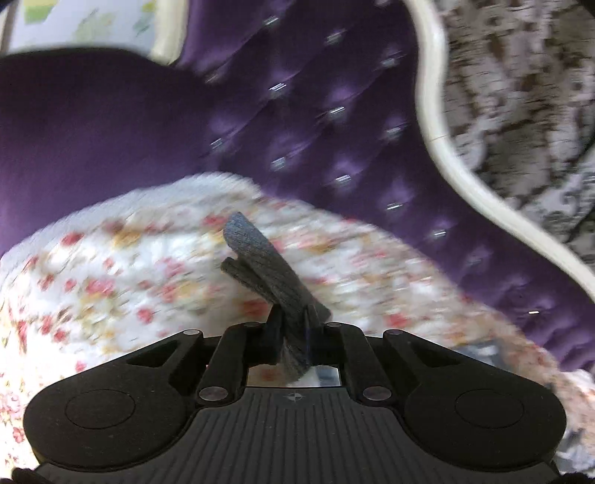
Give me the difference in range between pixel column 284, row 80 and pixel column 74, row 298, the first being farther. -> 18.5 cm
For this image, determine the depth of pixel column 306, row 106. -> 37.1 cm
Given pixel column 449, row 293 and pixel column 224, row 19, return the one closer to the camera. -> pixel column 224, row 19
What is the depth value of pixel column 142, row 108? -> 25.8 cm
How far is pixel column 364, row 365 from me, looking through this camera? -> 7.2 cm
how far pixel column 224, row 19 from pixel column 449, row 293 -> 51.5 cm
